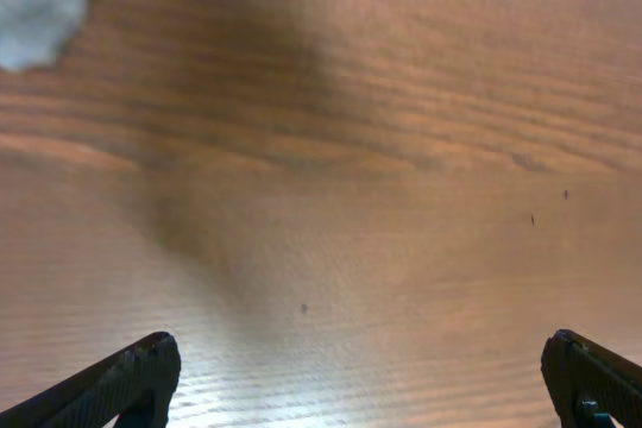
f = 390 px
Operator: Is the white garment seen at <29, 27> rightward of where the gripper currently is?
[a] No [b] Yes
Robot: a
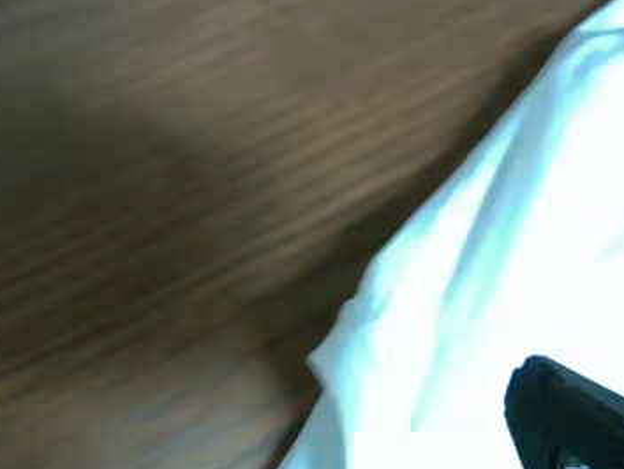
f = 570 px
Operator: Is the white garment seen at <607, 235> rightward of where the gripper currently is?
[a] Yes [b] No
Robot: a
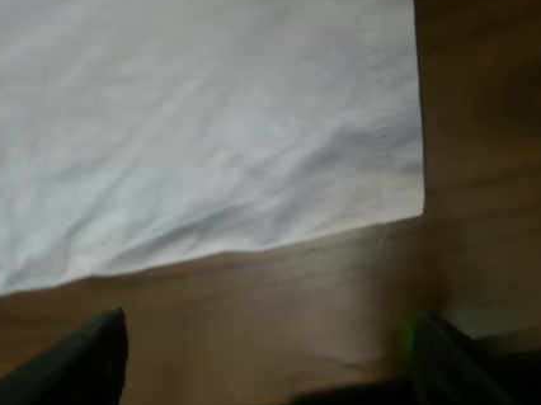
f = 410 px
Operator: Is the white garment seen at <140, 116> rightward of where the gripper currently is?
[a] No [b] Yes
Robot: a
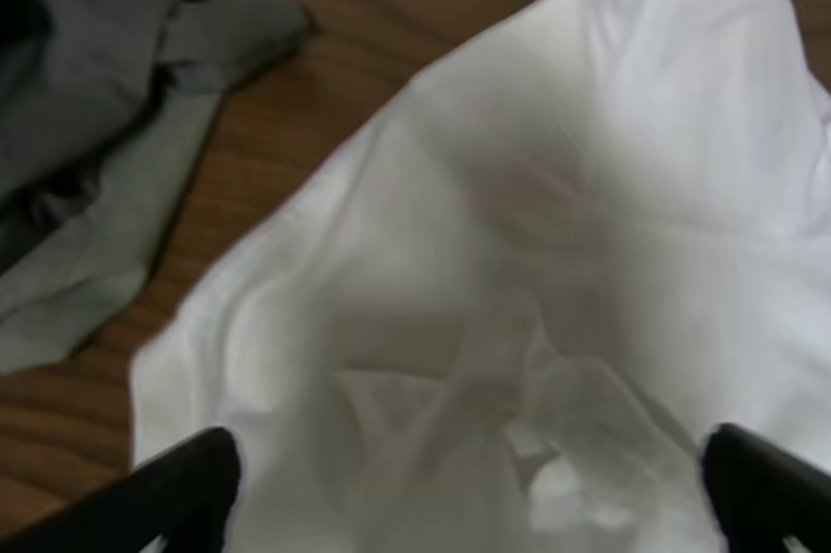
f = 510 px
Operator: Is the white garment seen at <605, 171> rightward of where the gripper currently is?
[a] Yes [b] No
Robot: a
